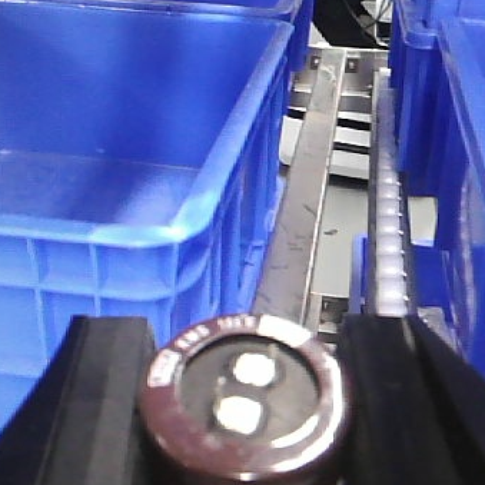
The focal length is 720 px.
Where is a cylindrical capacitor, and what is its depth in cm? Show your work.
Pixel: (242, 399)
Opposite edges: (146, 428), (345, 428)
Apparent size = 345 - 146 = 199 px
True size ≈ 2.4 cm
Distance = focal length × true size / apparent size = 720 × 2.4 / 199 = 8.7 cm
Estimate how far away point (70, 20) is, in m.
0.665
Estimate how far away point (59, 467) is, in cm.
7.8
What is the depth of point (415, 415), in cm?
8.8
